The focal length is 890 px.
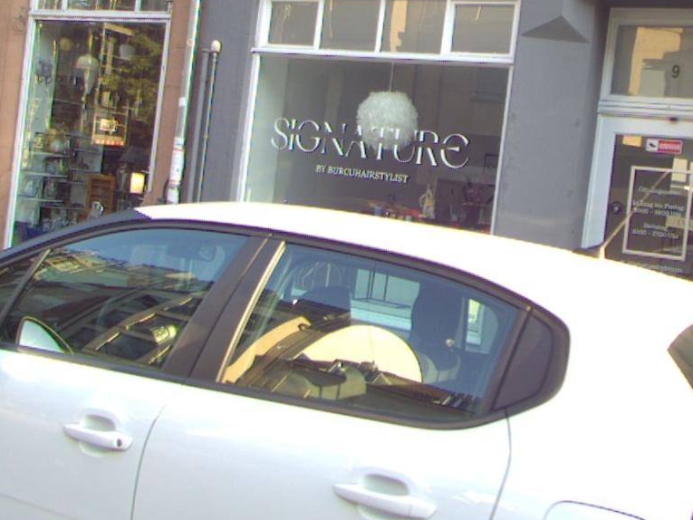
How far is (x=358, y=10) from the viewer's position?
740cm

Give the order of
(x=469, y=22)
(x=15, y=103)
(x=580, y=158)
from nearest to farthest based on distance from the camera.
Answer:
(x=580, y=158) → (x=469, y=22) → (x=15, y=103)

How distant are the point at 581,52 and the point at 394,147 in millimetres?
1693

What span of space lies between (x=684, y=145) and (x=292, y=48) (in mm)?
3214

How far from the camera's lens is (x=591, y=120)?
21.1 feet

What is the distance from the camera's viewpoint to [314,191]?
8989 mm

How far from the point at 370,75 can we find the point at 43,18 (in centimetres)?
335

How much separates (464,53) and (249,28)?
1.95 metres

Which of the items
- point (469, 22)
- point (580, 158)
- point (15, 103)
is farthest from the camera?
point (15, 103)

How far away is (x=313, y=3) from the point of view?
24.0 ft

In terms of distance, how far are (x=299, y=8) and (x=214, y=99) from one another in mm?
1063

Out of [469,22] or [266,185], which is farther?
[266,185]

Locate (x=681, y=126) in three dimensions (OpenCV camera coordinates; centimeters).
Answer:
(242, -93, 628)

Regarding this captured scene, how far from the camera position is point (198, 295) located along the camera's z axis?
13.5 feet

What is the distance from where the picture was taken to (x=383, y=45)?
22.9 feet

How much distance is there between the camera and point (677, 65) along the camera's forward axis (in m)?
6.30

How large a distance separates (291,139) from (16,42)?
3494 millimetres

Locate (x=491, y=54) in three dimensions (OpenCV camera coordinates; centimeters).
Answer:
(110, -149, 664)

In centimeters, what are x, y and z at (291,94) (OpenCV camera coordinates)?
(-52, -150, 840)

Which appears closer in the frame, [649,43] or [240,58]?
[649,43]

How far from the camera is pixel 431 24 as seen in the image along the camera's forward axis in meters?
6.97

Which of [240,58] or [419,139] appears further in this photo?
[240,58]

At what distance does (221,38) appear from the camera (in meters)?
7.65
